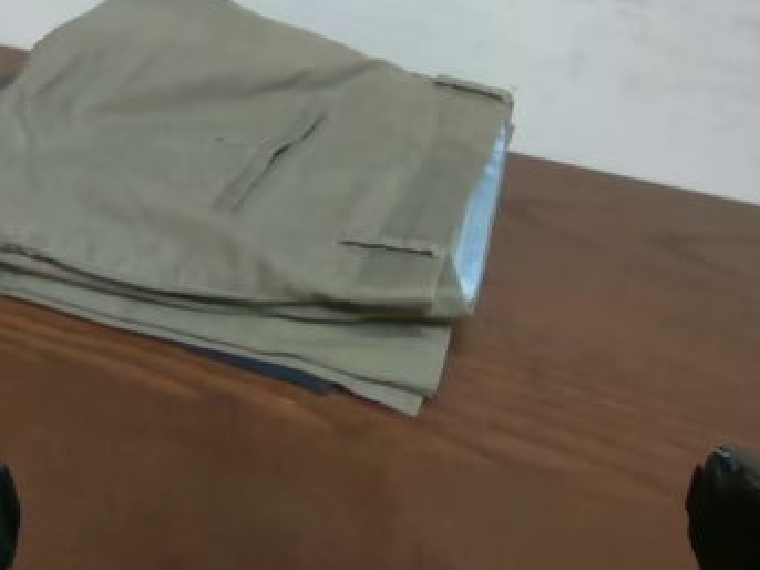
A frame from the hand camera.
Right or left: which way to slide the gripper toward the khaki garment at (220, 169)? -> left
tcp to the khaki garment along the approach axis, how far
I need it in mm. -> 286 millimetres
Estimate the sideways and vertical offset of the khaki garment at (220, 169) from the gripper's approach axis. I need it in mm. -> left 71 millimetres, then down 63 millimetres
